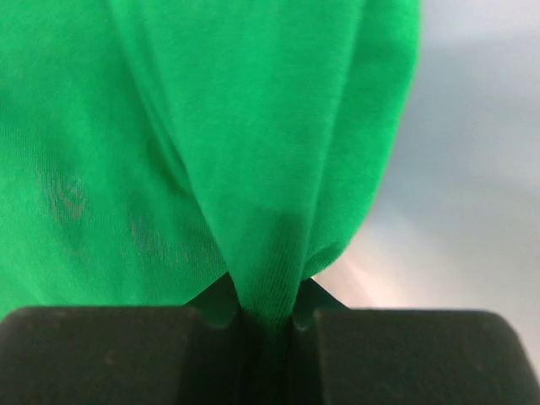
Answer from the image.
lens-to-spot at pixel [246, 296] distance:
8.5 cm
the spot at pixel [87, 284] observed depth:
15.0 cm
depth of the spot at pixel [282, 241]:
10.3 cm
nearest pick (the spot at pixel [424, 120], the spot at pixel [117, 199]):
the spot at pixel [117, 199]
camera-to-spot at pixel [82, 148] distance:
14.3 cm
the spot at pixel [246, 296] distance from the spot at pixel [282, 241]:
2.4 cm
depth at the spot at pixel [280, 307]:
8.1 cm
